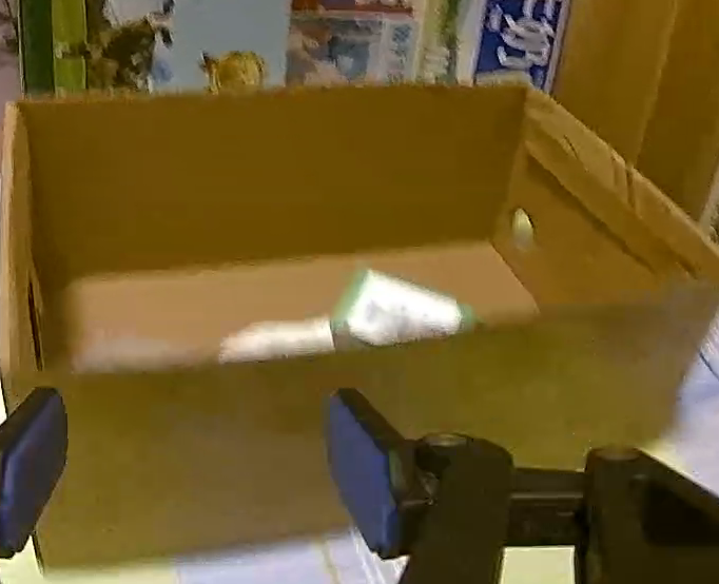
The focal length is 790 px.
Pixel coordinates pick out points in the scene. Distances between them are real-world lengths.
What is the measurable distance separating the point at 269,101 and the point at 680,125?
0.785 meters

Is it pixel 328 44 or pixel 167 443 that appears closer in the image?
pixel 167 443

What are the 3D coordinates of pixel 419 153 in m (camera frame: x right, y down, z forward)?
(0.040, -0.089, 0.508)

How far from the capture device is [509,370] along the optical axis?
32.6cm

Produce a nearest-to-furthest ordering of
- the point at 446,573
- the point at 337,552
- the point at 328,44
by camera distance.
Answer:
the point at 446,573 < the point at 337,552 < the point at 328,44

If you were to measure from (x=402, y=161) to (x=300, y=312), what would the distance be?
0.117m

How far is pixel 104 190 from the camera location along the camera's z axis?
17.34 inches

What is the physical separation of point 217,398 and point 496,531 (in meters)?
0.201

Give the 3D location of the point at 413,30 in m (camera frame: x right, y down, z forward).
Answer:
(0.052, -0.226, 0.661)

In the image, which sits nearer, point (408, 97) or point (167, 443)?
point (167, 443)

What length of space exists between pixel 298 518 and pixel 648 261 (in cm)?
23.4

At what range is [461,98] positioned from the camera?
493mm

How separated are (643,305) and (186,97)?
26.6cm

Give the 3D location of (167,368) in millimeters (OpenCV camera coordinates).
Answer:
(-64, 26, 258)

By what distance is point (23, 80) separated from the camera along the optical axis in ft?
1.703

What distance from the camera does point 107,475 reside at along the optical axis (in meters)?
0.284

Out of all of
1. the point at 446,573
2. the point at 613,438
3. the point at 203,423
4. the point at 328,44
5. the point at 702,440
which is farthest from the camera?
the point at 328,44

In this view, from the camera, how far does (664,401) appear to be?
0.408 metres

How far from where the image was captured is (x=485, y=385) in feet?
1.070

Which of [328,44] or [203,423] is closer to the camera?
[203,423]

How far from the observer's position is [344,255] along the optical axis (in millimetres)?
542

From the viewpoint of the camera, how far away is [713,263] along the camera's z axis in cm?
37.3

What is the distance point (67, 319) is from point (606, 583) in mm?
427
